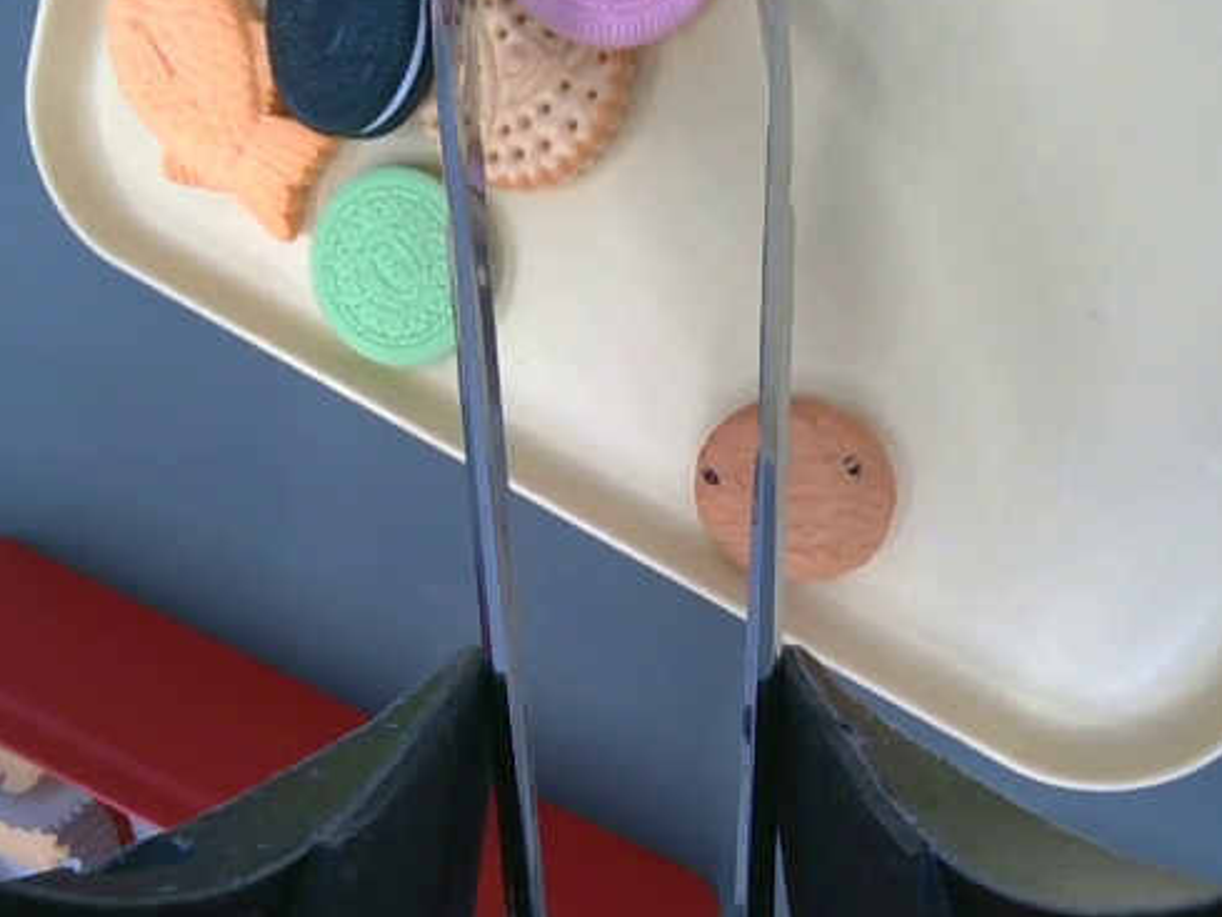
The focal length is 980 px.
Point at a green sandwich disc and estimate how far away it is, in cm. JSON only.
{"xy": [371, 263], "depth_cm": 22.2}
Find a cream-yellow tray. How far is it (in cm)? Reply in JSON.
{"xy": [1158, 301], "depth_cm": 18.9}
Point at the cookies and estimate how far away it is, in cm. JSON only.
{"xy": [793, 490], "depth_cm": 21.2}
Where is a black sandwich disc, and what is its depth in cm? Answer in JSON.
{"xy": [351, 21], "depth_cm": 19.5}
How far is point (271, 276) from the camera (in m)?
0.23
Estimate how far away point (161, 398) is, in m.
0.26
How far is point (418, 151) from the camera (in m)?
0.21
